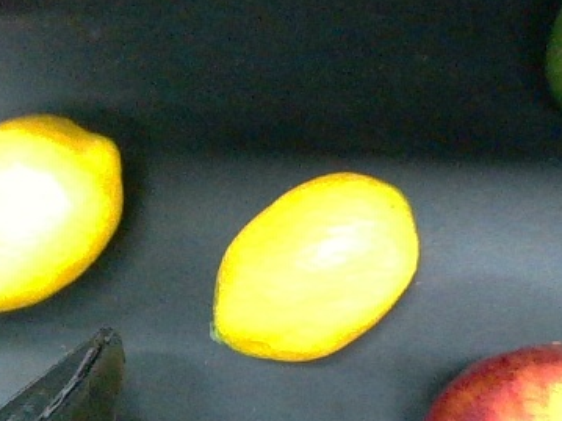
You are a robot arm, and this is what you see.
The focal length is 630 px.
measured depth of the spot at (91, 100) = 274 millimeters
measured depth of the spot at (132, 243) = 262 millimeters
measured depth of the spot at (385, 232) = 206 millimeters
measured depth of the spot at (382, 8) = 255 millimeters
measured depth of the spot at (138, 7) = 277 millimeters
